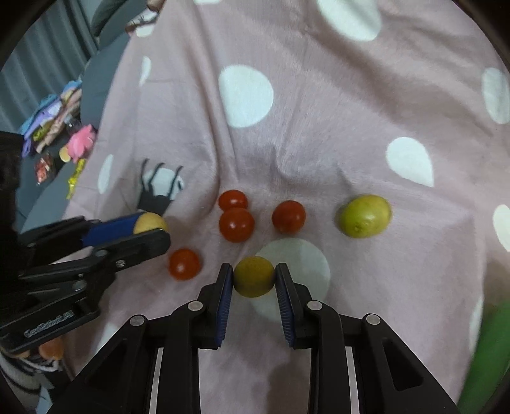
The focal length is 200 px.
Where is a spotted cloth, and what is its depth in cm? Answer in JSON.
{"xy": [319, 104], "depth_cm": 17.5}
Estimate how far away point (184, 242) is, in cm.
17.5
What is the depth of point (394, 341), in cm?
4.9
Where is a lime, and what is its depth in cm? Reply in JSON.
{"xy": [254, 273], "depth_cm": 10.8}
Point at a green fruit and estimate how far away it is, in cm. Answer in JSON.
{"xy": [365, 217], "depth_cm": 13.6}
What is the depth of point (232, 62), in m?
0.164
